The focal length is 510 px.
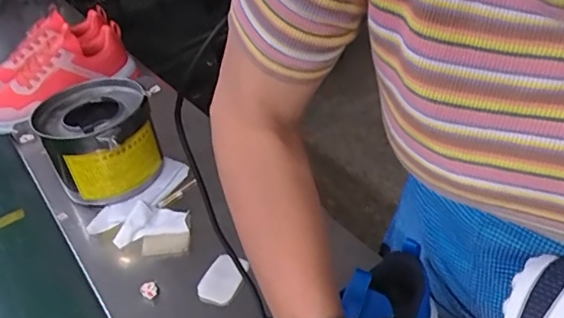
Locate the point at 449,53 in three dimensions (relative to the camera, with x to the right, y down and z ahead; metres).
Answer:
(0.078, -0.049, 0.237)

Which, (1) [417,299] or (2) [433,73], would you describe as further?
(1) [417,299]

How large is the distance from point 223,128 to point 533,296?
0.229 metres

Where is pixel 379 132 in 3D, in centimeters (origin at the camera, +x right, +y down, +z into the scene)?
(34.1, -9.2, 178.2)

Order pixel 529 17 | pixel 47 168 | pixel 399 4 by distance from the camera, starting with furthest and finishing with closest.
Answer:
1. pixel 47 168
2. pixel 399 4
3. pixel 529 17

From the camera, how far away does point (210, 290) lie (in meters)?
0.529

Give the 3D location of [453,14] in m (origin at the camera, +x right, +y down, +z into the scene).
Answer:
(0.077, -0.065, 0.230)

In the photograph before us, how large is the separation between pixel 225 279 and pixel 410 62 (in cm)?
35.3

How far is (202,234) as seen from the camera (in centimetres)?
59.7

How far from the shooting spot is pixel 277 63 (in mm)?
297

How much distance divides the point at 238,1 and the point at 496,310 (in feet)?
1.012

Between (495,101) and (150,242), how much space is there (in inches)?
18.11

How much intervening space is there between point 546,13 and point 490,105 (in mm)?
46

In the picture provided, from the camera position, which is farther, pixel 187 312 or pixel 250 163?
pixel 187 312

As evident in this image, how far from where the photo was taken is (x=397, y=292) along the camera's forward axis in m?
0.419

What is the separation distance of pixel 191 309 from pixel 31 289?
206 mm

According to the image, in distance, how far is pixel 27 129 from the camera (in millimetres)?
620

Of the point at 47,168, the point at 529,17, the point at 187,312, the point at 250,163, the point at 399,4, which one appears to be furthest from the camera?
the point at 47,168

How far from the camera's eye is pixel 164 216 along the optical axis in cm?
62.8

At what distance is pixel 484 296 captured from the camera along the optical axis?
0.411 metres

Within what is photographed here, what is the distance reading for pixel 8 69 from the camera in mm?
862

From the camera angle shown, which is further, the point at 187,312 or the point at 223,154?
the point at 187,312

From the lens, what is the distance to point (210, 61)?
193.8 cm
